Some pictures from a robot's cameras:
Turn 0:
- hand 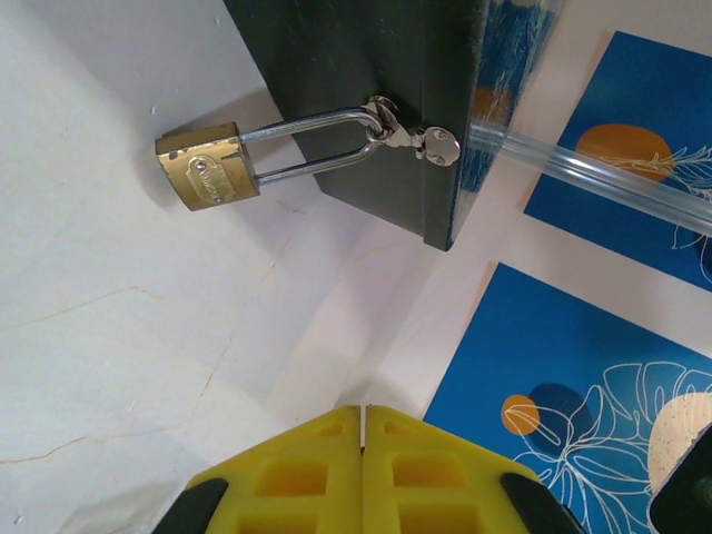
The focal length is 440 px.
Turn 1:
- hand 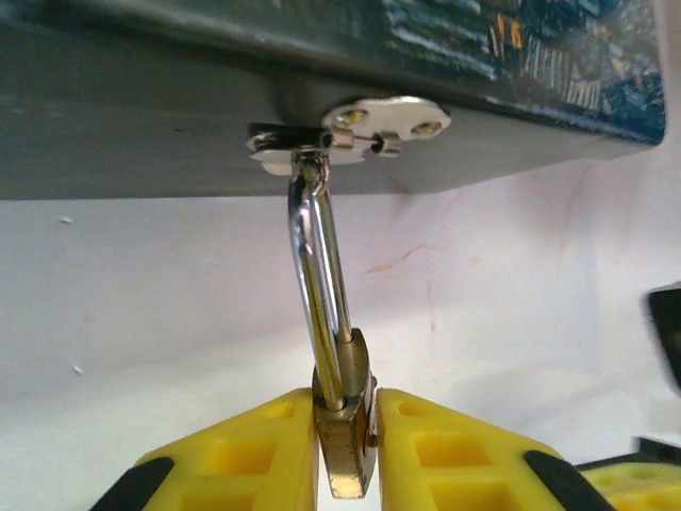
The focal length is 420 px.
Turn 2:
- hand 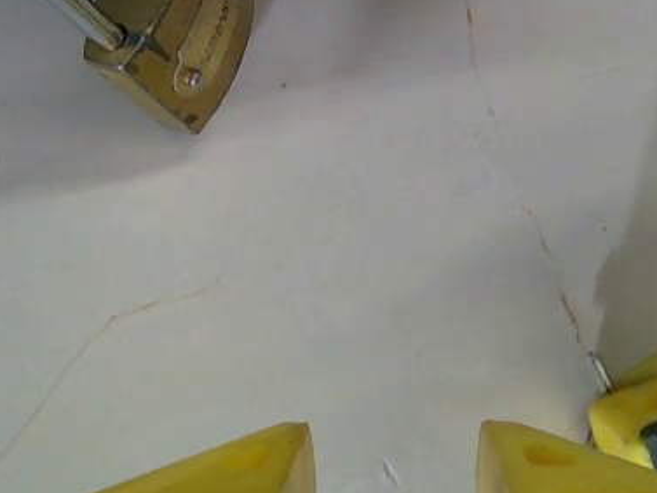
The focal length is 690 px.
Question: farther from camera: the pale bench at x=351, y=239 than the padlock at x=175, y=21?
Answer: Yes

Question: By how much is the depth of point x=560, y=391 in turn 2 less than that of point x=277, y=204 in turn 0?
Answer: 6.5 cm

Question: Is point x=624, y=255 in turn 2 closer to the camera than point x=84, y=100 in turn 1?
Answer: No

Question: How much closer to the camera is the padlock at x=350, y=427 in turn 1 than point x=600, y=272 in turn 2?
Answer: 9.3 cm

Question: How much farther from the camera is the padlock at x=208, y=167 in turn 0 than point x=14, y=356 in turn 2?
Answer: 2.2 cm

